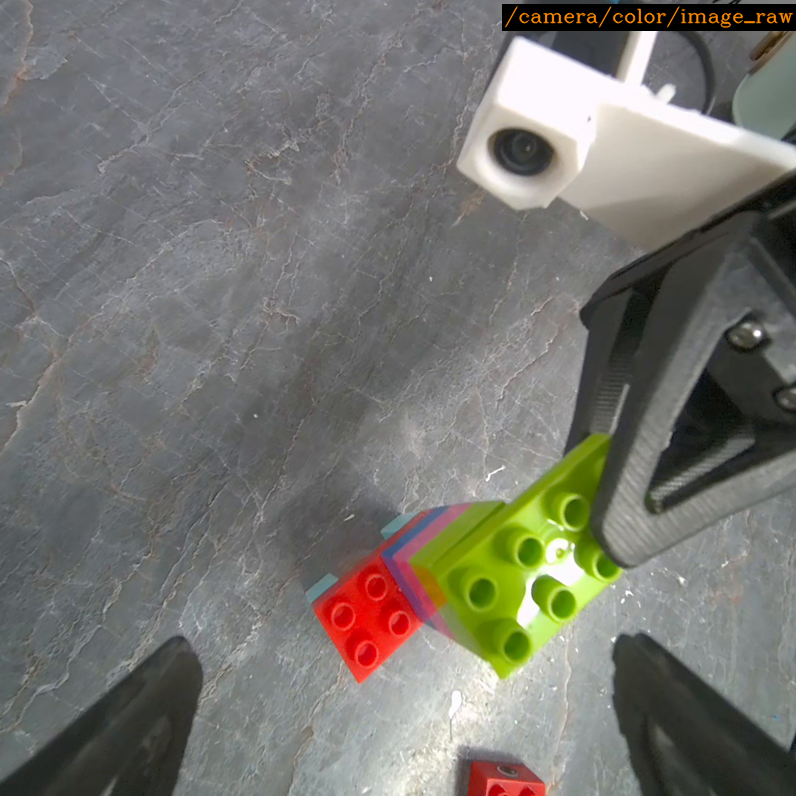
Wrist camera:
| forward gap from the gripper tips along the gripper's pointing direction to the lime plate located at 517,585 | 0.9 in |
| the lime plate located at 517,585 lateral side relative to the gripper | right |
